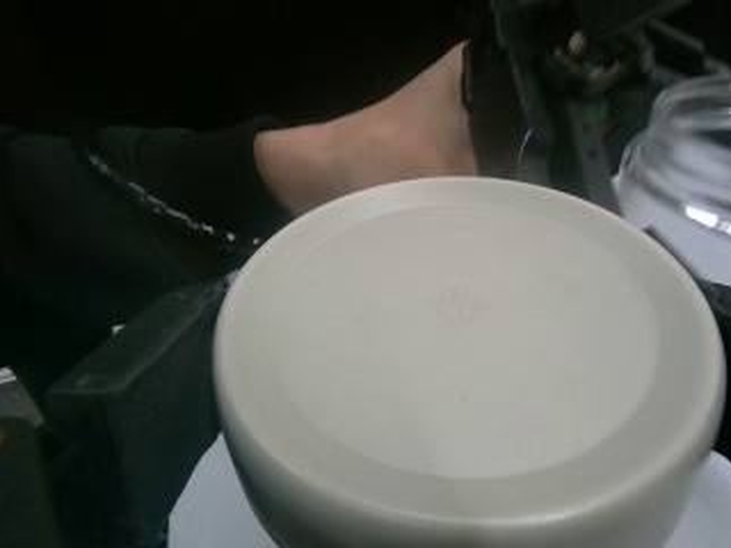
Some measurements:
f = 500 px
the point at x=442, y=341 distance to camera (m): 0.074
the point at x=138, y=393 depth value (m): 0.064
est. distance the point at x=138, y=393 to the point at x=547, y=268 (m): 0.064
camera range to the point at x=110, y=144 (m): 0.256
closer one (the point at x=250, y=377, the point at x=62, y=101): point at x=250, y=377
